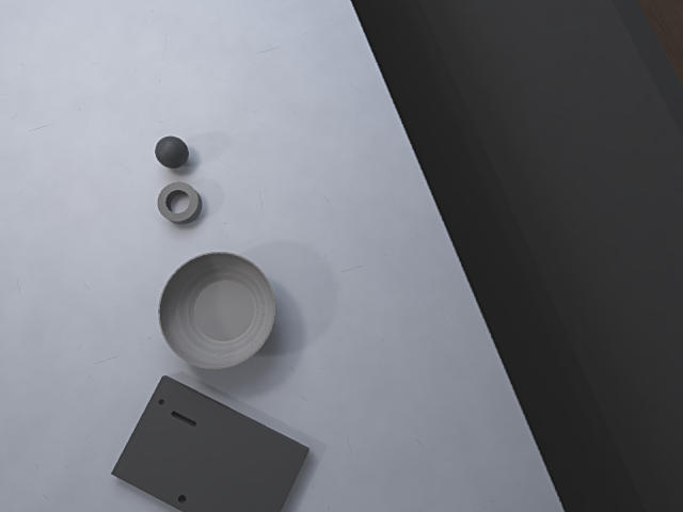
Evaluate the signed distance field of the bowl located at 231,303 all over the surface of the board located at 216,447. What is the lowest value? roughly 41 mm
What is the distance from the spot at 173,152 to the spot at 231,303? roughly 211 mm
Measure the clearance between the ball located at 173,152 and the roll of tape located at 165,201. roughly 20 mm
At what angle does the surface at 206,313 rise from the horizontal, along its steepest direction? roughly 0 deg
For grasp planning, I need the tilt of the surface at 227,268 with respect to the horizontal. roughly 38 deg
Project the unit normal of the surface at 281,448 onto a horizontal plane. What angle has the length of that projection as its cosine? roughly 90 deg
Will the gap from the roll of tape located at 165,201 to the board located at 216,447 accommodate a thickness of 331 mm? no
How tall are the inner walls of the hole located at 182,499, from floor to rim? roughly 8 mm
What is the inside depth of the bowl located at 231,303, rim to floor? roughly 37 mm
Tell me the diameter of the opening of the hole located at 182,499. roughly 9 mm
